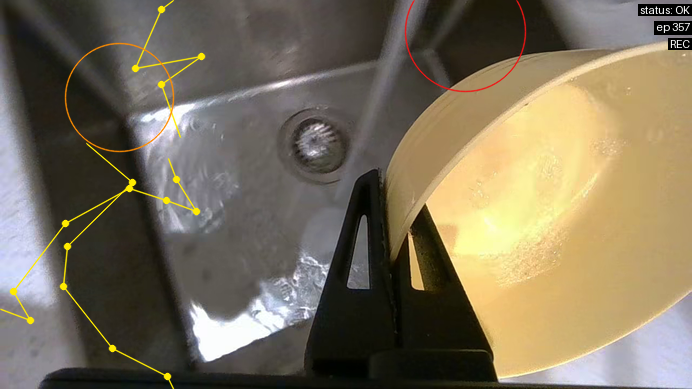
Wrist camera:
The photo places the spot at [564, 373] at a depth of 11.2 in.
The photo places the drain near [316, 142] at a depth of 20.2 in.
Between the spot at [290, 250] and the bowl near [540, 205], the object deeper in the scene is the spot at [290, 250].
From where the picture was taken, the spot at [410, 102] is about 21.9 in away.
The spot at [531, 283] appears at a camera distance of 6.4 in.
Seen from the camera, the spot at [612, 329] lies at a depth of 5.5 in.
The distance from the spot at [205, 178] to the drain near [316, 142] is 6.4 in.
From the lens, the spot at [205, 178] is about 18.4 in away.
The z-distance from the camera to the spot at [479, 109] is 3.7 in.
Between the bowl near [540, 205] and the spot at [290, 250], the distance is 14.1 in.
